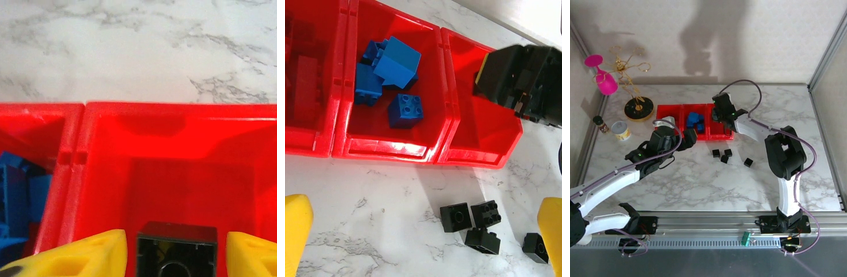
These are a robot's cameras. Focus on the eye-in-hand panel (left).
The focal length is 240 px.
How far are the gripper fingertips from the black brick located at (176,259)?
about 6 millimeters

